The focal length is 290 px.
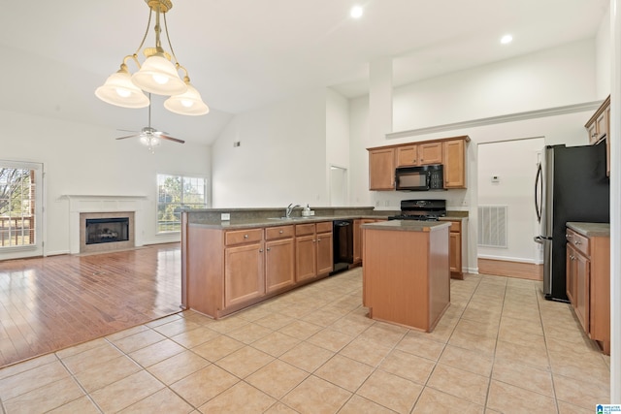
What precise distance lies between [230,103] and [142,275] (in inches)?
195

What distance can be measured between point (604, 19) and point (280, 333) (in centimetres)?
588

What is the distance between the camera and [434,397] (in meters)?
1.65

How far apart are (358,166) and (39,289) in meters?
5.98

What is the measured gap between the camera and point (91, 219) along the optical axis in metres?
6.96

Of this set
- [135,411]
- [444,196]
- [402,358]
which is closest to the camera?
[135,411]

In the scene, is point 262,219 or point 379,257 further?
point 262,219

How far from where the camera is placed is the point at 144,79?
2.42 meters

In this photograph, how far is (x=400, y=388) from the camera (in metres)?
1.73

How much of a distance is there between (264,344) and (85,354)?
4.34 feet

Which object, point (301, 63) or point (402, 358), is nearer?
point (402, 358)

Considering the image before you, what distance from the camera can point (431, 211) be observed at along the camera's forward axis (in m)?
4.82

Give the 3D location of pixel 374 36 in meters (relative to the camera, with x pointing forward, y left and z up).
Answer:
(4.55, -1.01, 2.71)

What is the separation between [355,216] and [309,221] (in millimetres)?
1396

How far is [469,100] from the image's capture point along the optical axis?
215 inches

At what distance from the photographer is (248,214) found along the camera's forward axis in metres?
3.87

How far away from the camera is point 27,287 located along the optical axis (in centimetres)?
392

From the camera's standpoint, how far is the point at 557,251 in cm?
317

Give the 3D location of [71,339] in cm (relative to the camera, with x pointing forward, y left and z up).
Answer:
(238, 199, -110)

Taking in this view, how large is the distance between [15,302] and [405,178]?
217 inches

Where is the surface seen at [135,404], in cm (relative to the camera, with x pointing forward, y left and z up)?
(160, 98, -111)

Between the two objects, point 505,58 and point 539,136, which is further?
point 505,58

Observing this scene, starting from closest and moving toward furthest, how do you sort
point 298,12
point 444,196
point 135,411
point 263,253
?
point 135,411
point 263,253
point 298,12
point 444,196
